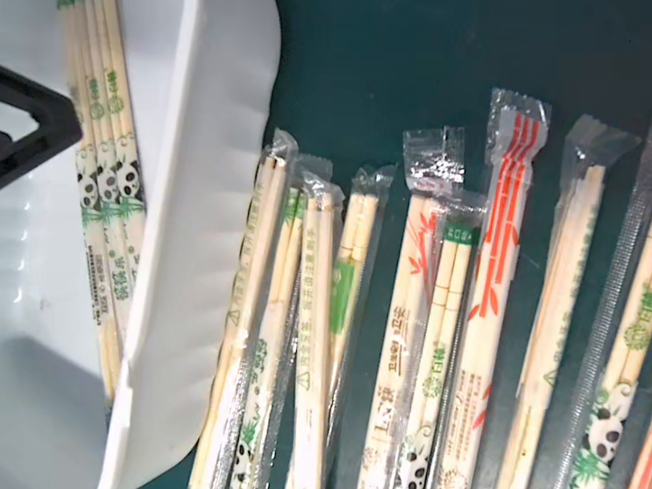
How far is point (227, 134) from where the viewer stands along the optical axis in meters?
0.23

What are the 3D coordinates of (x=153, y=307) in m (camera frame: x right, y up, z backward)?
(-0.058, -0.021, -0.210)

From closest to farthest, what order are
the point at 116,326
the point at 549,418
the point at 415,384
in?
1. the point at 549,418
2. the point at 415,384
3. the point at 116,326

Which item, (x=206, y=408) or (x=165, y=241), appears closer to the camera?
(x=165, y=241)

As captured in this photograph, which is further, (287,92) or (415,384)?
(287,92)

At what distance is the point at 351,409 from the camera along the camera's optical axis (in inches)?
9.39

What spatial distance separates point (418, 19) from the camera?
226 millimetres

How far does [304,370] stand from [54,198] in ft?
0.56

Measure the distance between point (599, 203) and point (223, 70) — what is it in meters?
0.14

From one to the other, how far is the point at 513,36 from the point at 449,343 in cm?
10.4

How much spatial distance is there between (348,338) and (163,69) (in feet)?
0.48

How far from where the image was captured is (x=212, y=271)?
0.24 m

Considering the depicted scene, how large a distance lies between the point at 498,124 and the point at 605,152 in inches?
1.49

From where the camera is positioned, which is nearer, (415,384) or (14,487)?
(415,384)

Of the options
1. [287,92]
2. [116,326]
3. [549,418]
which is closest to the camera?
[549,418]

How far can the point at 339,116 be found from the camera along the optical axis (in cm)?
24.2

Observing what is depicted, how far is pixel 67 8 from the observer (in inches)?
12.46

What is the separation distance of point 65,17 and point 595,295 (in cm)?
27.8

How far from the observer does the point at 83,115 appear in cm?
31.0

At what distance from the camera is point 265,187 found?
25.8cm

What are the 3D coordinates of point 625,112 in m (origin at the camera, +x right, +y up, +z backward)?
(0.098, 0.040, -0.188)

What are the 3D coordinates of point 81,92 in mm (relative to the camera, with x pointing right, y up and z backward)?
(-117, 68, -311)

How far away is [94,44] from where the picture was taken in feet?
1.01
